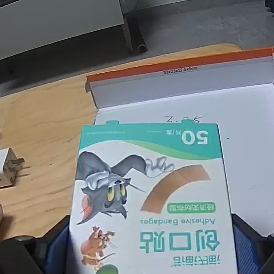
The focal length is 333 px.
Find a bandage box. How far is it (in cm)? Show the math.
Location: (152, 209)
Edges: (71, 212), (231, 222)
Size in the image = √((231 − 71)² + (222 − 212)²) = 160 px
Real size ≈ 6.0 cm
Depth = focal length × real size / size in the image = 333 × 6.0 / 160 = 12.5 cm
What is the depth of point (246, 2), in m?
1.58
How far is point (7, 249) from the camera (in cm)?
8.7
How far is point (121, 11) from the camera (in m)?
1.13
